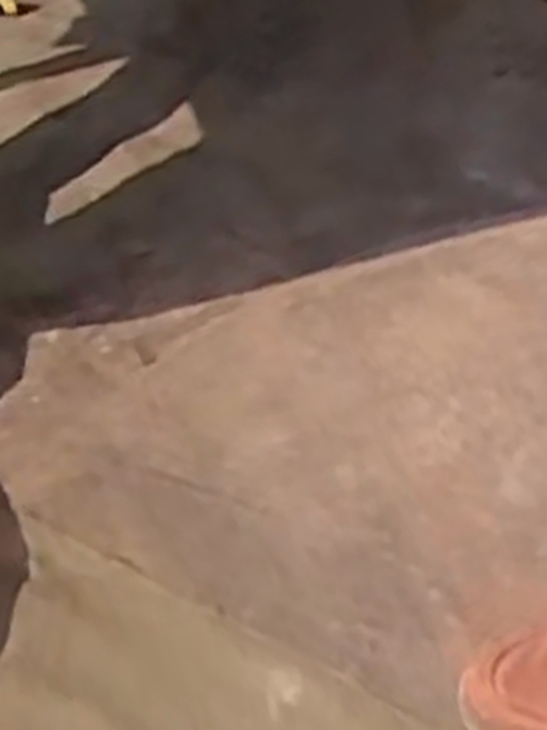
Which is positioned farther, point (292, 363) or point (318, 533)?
point (292, 363)

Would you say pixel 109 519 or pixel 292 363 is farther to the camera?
pixel 292 363

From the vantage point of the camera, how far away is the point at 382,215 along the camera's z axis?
1071mm

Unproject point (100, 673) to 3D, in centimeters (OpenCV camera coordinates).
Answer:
(-9.8, 17.5, 72.6)

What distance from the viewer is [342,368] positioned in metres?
0.914

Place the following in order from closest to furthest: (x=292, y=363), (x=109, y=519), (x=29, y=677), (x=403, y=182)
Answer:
(x=29, y=677), (x=109, y=519), (x=292, y=363), (x=403, y=182)

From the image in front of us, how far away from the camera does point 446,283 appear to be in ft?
3.181

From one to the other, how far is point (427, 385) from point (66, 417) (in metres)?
0.249

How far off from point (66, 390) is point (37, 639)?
0.689ft

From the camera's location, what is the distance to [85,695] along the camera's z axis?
0.712m

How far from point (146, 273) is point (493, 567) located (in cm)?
34.5

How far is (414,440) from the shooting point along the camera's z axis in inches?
34.27

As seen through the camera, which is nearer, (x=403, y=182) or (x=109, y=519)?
(x=109, y=519)

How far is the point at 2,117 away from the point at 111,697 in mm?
599

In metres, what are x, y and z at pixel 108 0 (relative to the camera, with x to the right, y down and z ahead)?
(-0.167, -0.367, 1.289)

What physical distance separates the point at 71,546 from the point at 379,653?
19.5cm

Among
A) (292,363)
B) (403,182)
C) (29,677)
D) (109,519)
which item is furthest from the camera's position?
(403,182)

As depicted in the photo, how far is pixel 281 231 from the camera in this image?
1039 millimetres

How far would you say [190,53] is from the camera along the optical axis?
1234 mm

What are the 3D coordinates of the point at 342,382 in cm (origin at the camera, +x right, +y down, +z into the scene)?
(4.8, 1.2, 90.5)

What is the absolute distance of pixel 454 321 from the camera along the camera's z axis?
0.940 meters

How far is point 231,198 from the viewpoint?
1066 millimetres

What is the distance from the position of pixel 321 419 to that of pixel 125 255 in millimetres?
211
